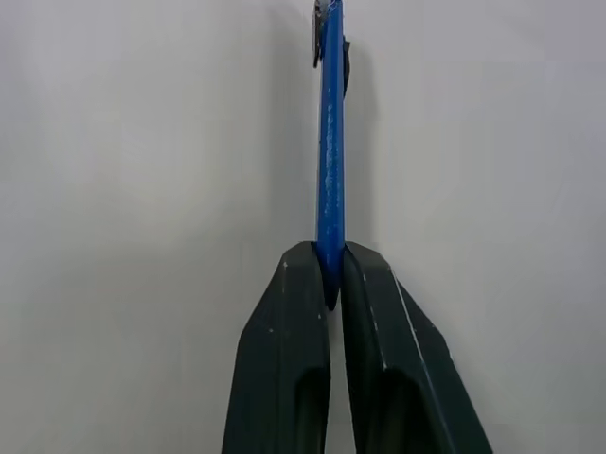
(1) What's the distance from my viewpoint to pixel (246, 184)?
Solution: around 11.7 cm
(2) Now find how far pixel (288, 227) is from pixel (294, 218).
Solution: around 0.4 cm
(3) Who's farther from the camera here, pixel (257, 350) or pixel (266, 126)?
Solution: pixel (266, 126)
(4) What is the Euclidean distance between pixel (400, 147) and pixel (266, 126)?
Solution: around 5.0 cm
